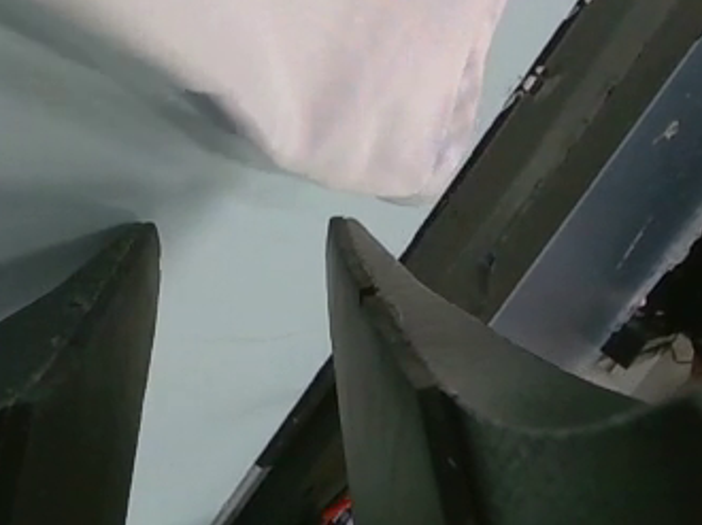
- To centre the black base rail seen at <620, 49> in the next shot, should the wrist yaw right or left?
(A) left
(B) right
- B
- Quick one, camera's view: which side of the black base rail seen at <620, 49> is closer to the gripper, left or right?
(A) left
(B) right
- A
